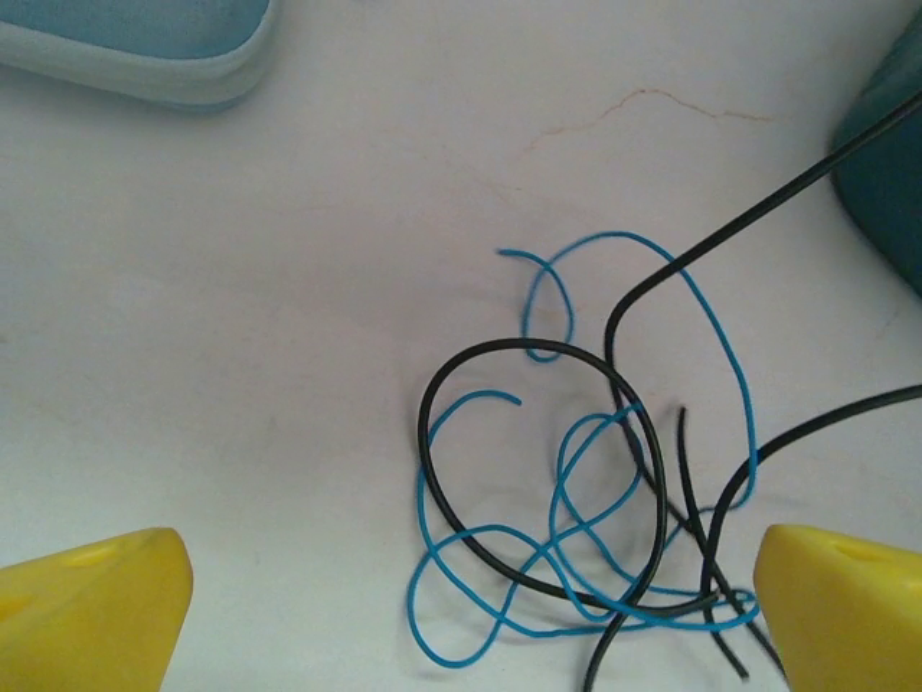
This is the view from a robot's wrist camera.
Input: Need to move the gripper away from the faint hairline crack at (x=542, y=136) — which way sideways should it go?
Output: left
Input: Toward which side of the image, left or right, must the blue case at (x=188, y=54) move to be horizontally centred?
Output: right
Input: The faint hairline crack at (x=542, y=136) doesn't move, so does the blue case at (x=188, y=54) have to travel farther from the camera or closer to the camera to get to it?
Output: farther
